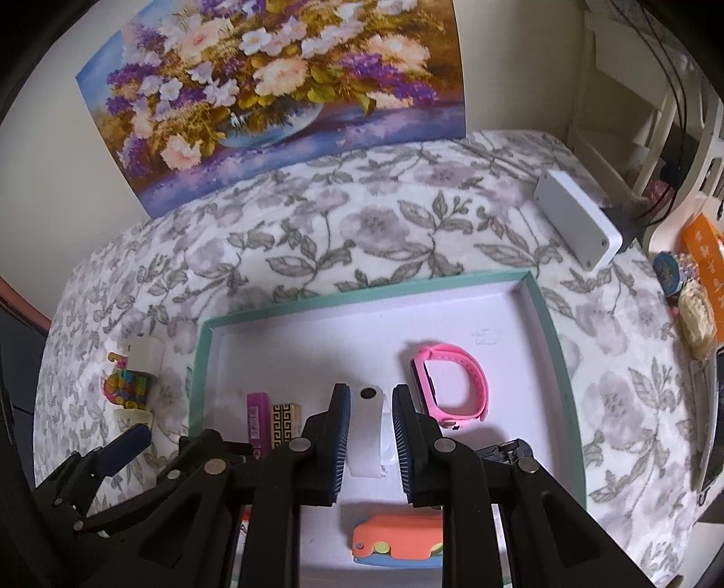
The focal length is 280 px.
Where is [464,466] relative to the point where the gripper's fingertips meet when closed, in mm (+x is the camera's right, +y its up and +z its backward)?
(26, -5, 62)

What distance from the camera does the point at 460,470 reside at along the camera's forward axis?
0.215 ft

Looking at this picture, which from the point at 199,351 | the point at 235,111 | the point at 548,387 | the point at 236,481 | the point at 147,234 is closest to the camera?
the point at 236,481

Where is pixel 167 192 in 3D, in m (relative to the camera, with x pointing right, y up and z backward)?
(-0.359, 0.228, -0.367)

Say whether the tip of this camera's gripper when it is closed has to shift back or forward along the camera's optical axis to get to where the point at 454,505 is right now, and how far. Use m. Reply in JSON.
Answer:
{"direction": "back", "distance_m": 0.076}

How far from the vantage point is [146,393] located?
0.237 m

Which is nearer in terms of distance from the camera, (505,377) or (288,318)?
(505,377)

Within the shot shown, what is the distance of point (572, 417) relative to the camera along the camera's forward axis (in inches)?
5.76

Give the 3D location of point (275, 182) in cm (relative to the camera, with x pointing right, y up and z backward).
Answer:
(-13.0, 19.4, -34.9)

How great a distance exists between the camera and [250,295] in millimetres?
261

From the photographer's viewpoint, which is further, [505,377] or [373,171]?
[373,171]

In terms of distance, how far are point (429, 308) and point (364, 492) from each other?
15.2 cm

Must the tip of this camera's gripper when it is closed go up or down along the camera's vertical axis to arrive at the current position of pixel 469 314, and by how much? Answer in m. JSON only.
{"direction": "up", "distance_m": 0.040}

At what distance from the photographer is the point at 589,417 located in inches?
6.32

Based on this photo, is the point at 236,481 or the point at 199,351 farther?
the point at 199,351

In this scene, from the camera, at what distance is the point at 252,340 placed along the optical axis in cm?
24.0

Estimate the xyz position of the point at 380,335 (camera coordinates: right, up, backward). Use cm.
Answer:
(1.1, -1.4, -22.1)

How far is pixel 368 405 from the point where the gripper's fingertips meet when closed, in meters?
0.031

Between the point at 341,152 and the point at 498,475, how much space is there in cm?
41.5

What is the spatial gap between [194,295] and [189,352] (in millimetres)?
69

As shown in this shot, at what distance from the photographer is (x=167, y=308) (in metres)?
0.285

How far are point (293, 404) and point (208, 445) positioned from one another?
0.248 feet

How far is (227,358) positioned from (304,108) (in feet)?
1.089

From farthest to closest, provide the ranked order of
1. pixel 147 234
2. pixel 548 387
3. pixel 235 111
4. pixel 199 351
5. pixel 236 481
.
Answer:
pixel 147 234
pixel 235 111
pixel 199 351
pixel 548 387
pixel 236 481

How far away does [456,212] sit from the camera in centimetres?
26.8

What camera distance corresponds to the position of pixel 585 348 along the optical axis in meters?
0.185

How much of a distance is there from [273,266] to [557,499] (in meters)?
0.291
